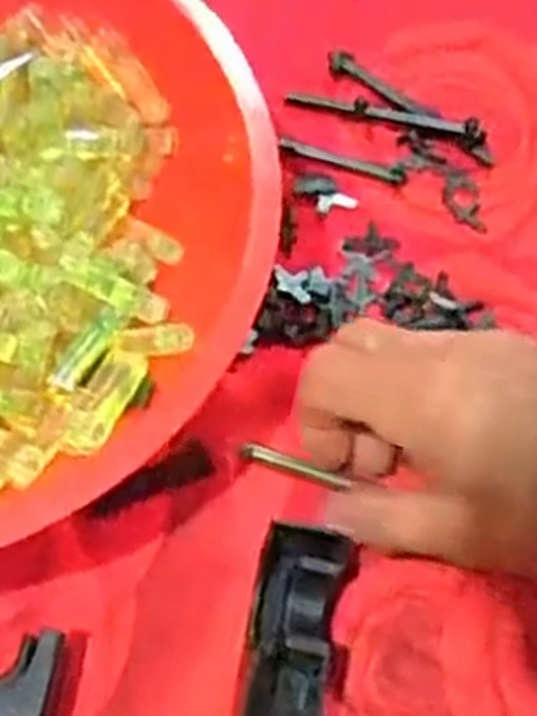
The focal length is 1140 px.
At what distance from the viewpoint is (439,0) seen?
49.7 cm

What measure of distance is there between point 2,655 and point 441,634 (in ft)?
0.466

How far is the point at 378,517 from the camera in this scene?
35.8 cm

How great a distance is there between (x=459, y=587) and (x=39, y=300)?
0.560ft

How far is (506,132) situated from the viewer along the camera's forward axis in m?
0.459

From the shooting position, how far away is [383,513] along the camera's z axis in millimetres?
357

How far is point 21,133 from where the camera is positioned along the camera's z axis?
404mm

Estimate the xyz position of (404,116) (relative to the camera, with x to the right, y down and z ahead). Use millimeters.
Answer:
(54, -96, 459)

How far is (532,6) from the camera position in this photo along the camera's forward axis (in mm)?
499

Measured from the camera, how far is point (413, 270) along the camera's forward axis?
1.419ft

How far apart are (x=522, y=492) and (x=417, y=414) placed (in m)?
0.037

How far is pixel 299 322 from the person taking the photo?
420 mm

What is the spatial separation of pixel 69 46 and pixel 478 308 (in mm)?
180

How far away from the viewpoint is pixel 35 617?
362mm

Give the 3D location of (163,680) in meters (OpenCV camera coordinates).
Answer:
(-0.033, 0.101, 0.359)

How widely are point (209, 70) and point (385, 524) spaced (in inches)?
6.50

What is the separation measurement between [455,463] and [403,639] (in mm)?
74

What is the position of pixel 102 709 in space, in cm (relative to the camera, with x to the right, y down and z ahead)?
(-5.1, 10.7, 34.9)
